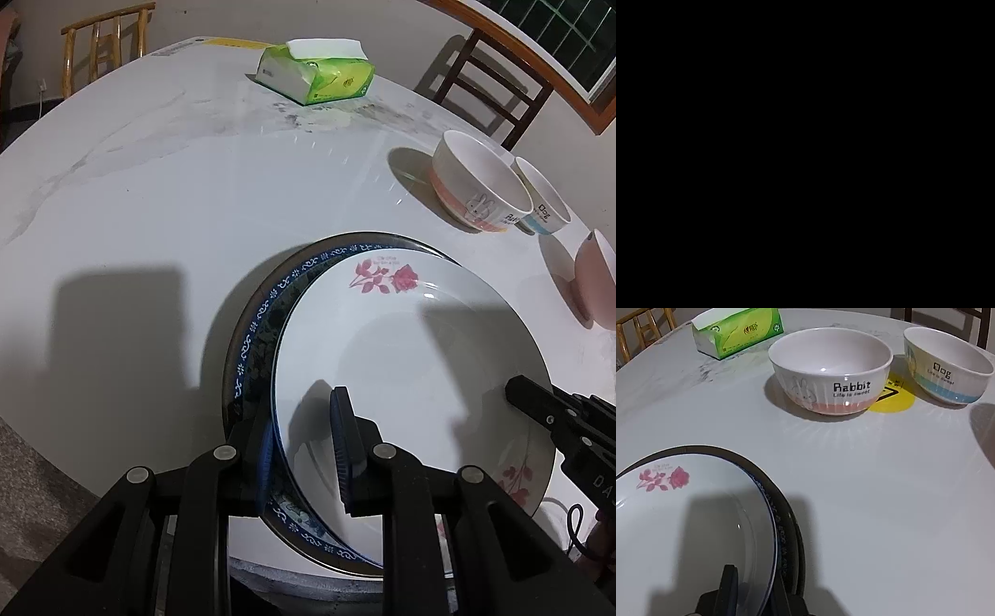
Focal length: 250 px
1. Looking at this photo, what's the depth of the Rabbit bowl seen at 830,367? Report lengths in cm. Format: JSON
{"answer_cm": 27.0}
2. I'd like the distance from the camera to the yellow sticker seen at 894,396. Report lengths in cm. Format: JSON
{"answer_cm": 26.1}
3. How far into the scene is the green tissue pack seen at 737,332, counting from the camera? Report lengths in cm. Format: JSON
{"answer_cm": 34.3}
4. Depth ordering question: the spot at 886,588 in front of the spot at 640,416 relative to the camera? Format: JSON
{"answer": true}
5. which is deeper the spot at 915,604 or the spot at 698,442
Format: JSON
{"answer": "spot at 698,442"}
6. Can you tell how far the spot at 738,378 is from the camera? Report lengths in cm. Format: JSON
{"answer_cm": 31.0}
7. In this picture, how far from the camera is the spot at 650,349? Report lengths in cm. Format: JSON
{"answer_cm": 51.5}
